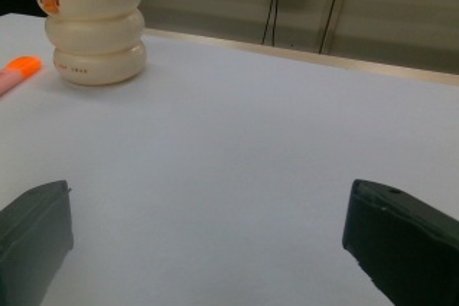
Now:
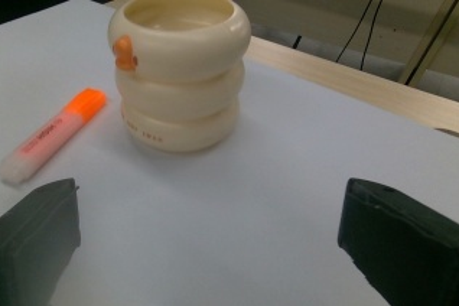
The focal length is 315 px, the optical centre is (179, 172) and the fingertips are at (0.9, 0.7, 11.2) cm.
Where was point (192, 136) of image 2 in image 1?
[110, 67]
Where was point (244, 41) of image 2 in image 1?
out of view
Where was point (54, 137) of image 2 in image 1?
out of view
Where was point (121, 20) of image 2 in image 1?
out of view
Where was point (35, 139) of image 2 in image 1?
out of view
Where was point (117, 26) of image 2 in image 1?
out of view
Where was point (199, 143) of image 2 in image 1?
[117, 75]
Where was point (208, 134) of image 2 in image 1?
[122, 65]
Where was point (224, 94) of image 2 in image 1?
[129, 31]
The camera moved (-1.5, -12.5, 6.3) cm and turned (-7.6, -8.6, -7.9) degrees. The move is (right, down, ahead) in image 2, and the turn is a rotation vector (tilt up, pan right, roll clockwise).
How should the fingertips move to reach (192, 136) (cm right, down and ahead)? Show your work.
In image 1: (110, 67)
Lens distortion: small
Corrected for the turn = (110, 67) rotated by (7.6, 8.6, 7.9) degrees = (174, 15)
Shift in y = 15 − 136 = -121 px
Pixels from centre = 15 − 172 = -157 px
Depth = (focal length × move down − pixels from centre × move ahead) / shift = (315 × (-12.5) − (-157) × 6.3) / (-121) = (-3937.5 − (-989.1)) / (-121) = -2948.4 / (-121) = 24.4 cm
Right of the camera = (x − centre x) × depth / focal length = (192 − 179) × 24.4 / 315 = 1.0 cm
Down from the camera = (y − centre y) × depth / focal length = (136 − 172) × 24.4 / 315 = -2.8 cm
Offset = (right, down, depth) − fingertips = (1.0, -2.8, 24.4) − (0.9, 0.7, 11.2) = (0.1, -3.5, 13.2) cm
Would closing now pinch that exact spot? no
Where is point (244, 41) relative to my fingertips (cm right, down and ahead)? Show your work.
In image 1: out of view, so can't triangulate
Depth ≈ 21.1 cm
Right of the camera = (x − centre x) × depth / focal length = (244 − 179) × 21.1 / 315 = 4.4 cm
Down from the camera = (y − centre y) × depth / focal length = (41 − 172) × 21.1 / 315 = -8.8 cm
Offset = (right, down, depth) − fingertips = (4.4, -8.8, 21.1) − (0.9, 0.7, 11.2) = (3.5, -9.5, 9.9) cm
Would closing now pinch that exact spot? no
